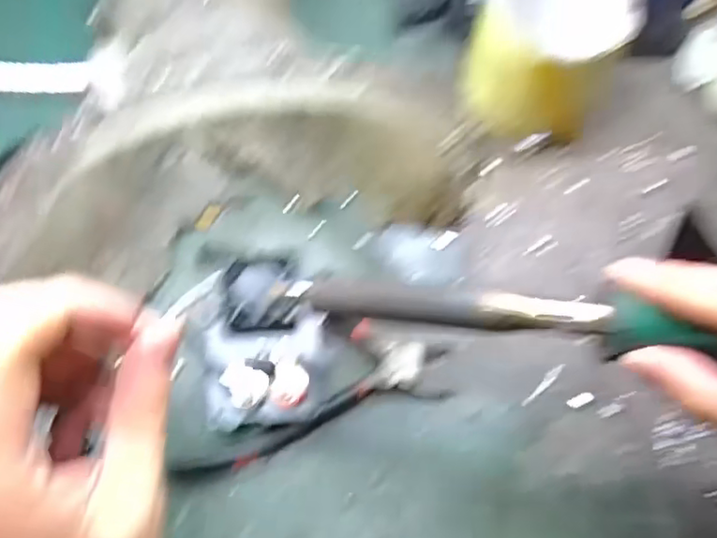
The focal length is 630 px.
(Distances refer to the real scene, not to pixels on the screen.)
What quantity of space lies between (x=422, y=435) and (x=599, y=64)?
228 mm

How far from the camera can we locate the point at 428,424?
31.9 cm

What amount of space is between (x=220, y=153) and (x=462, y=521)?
0.784ft

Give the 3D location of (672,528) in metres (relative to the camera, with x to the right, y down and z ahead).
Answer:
(0.151, 0.124, 0.308)

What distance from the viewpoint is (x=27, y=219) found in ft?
0.717

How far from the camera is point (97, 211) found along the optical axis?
0.300 m

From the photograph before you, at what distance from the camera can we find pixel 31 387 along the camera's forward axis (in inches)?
6.66

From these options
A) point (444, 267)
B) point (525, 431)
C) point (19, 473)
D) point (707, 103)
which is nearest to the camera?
point (19, 473)

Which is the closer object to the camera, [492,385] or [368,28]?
[492,385]

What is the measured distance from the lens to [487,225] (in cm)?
37.6

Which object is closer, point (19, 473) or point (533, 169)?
point (19, 473)

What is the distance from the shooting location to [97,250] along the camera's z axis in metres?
0.301

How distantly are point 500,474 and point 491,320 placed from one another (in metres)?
0.100

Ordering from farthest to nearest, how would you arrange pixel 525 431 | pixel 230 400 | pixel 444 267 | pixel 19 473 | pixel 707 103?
pixel 707 103, pixel 444 267, pixel 525 431, pixel 230 400, pixel 19 473

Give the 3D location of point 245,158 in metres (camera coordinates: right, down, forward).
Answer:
(-0.067, -0.065, 0.369)

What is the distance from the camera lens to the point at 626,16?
1.191 feet

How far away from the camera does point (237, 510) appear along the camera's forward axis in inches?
11.61

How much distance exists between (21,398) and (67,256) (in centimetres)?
12.6

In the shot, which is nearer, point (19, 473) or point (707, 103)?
point (19, 473)

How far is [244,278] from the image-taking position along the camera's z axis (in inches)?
12.64

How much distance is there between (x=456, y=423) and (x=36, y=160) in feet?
0.748

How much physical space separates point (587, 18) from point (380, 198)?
16.7cm

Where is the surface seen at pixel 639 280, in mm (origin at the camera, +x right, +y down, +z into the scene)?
(104, 4, 236)
